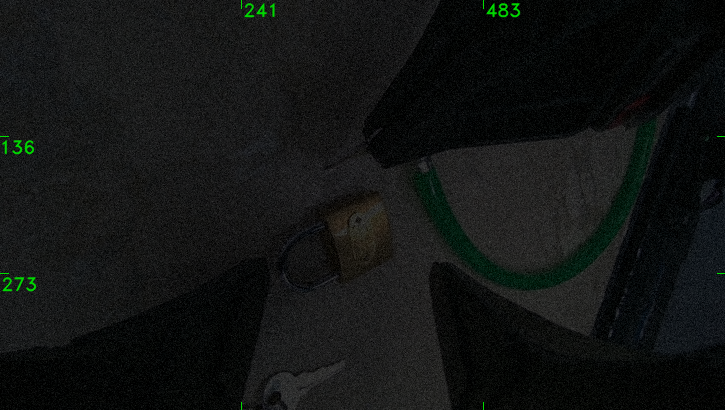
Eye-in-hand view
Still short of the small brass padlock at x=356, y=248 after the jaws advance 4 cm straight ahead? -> No.
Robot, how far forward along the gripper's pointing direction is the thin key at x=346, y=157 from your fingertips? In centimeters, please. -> 5.3
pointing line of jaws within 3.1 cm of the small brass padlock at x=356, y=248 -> Yes.
